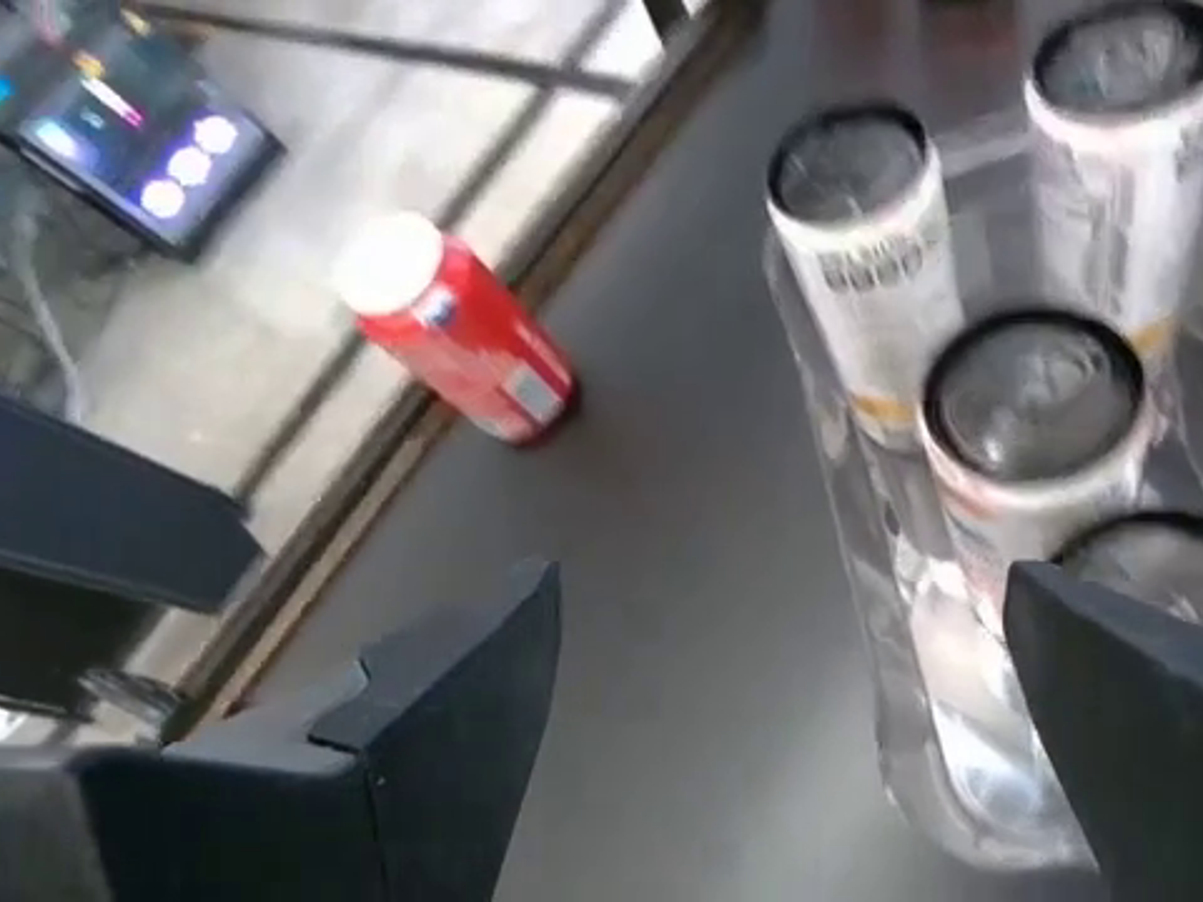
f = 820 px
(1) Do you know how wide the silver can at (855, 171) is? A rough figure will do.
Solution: Around 52 mm
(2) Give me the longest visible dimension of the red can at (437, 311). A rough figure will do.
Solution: Around 137 mm
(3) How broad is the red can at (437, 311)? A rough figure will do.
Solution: Around 62 mm
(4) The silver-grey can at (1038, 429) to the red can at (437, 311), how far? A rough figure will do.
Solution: Around 278 mm
